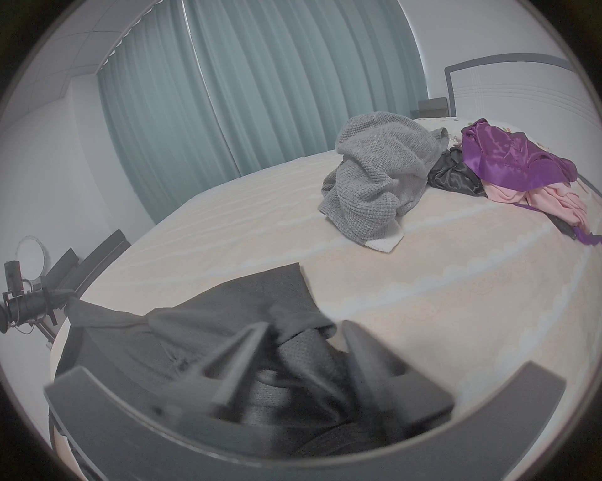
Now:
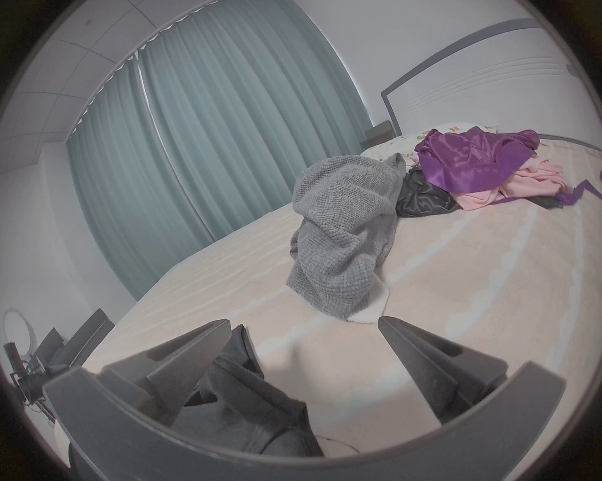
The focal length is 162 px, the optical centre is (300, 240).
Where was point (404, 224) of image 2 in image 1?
[432, 192]
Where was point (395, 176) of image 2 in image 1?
[435, 147]
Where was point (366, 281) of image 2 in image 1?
[389, 211]
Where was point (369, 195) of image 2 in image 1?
[408, 153]
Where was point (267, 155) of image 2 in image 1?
[311, 100]
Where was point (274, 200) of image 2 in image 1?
[309, 147]
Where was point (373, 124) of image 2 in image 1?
[429, 96]
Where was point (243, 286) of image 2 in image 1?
[272, 211]
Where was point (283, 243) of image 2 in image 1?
[314, 183]
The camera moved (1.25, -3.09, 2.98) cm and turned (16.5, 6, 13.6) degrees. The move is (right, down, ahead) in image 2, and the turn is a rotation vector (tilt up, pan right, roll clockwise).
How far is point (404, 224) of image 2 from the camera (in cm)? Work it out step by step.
Match in image 1: (432, 192)
Lens distortion: too large to triangulate
Estimated depth ≈ 21.1 cm
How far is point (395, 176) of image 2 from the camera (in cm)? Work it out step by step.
Match in image 1: (435, 147)
Lens distortion: too large to triangulate
Estimated depth ≈ 21.5 cm
